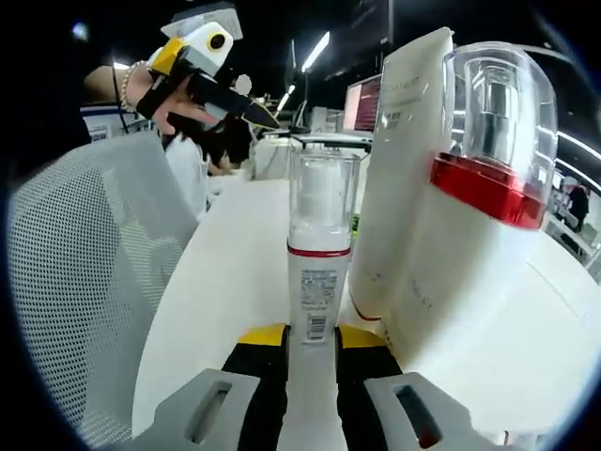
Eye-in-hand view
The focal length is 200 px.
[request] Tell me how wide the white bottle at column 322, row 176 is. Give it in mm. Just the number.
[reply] 27
